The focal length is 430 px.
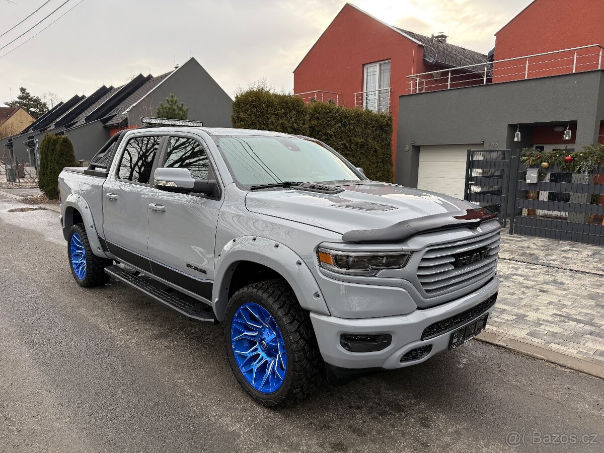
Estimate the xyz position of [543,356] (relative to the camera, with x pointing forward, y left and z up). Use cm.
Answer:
(374, -212, -114)

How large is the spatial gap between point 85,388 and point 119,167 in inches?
94.3

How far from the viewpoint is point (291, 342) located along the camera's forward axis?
2.60 meters

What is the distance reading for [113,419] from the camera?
2.79 meters

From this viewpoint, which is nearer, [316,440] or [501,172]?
[316,440]

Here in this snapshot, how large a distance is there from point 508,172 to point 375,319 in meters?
8.40

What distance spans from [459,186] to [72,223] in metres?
12.4

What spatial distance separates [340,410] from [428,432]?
0.58 metres

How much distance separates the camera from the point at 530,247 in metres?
8.12

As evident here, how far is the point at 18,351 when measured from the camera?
12.3 ft

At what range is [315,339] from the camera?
2.68 metres

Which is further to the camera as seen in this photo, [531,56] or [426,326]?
[531,56]

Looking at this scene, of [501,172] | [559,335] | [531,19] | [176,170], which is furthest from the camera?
[531,19]

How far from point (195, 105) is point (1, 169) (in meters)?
23.9

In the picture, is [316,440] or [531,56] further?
[531,56]

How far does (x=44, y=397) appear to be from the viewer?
9.96 feet

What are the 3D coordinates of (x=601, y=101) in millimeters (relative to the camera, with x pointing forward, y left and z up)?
(11109, -7784, 3254)

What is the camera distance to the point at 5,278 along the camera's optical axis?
598cm

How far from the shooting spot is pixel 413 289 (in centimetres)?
244

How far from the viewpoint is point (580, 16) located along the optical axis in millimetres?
13844

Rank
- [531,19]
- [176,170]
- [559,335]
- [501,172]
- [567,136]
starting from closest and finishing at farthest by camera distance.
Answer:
[176,170] → [559,335] → [501,172] → [567,136] → [531,19]

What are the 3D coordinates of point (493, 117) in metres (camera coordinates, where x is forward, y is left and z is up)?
(13.12, -5.89, 3.36)

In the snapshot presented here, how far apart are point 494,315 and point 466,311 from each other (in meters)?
2.13
